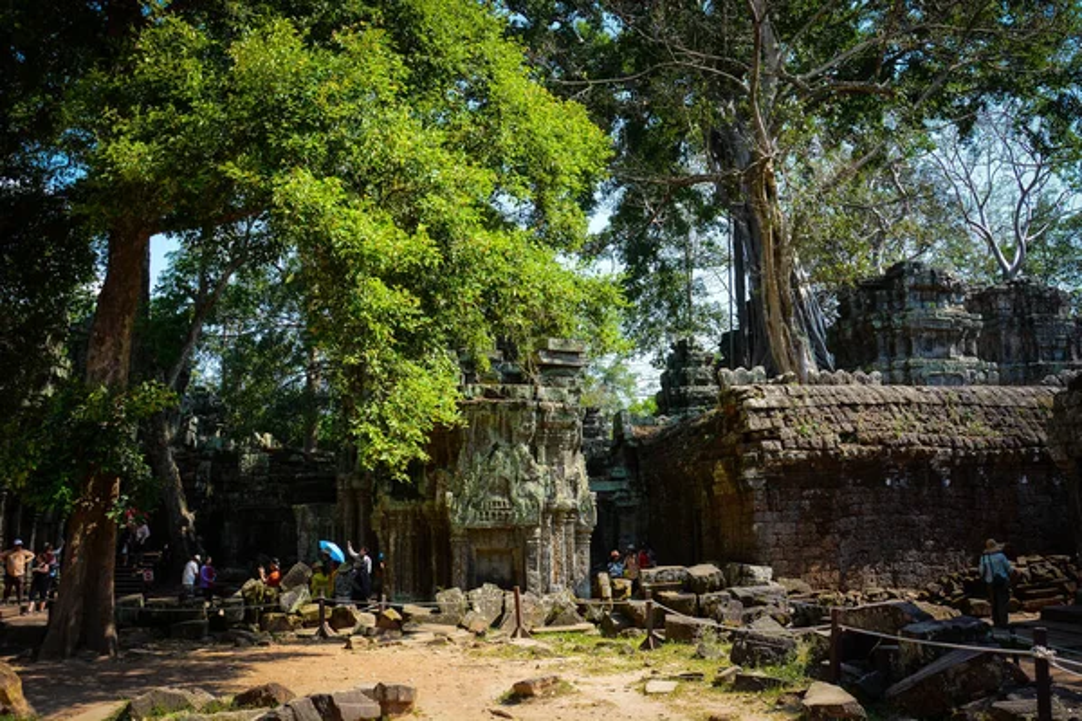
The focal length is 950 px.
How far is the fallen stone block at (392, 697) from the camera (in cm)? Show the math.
Opposite edges: (374, 696), (417, 696)
Real span: about 36.0 cm
Span in the image = 417 - 374 = 43 px
Depth = focal length * real span / span in the image = 950 * 36.0 / 43 = 795.3 cm
